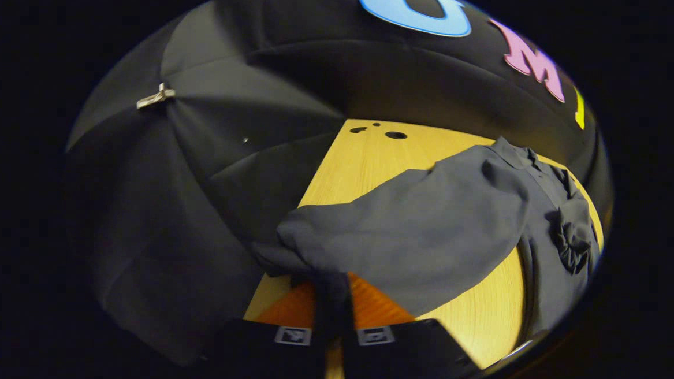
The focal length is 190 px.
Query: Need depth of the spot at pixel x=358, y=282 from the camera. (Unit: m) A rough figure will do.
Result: Approx. 0.12 metres
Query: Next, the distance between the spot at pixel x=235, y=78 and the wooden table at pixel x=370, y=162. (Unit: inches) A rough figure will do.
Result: Approx. 16 inches
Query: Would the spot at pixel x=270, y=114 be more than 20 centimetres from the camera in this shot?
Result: Yes
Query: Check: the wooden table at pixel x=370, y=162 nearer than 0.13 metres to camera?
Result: No
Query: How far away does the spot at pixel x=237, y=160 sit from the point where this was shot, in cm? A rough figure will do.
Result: Approx. 44 centimetres
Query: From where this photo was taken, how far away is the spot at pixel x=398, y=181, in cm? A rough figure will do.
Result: Approx. 25 centimetres
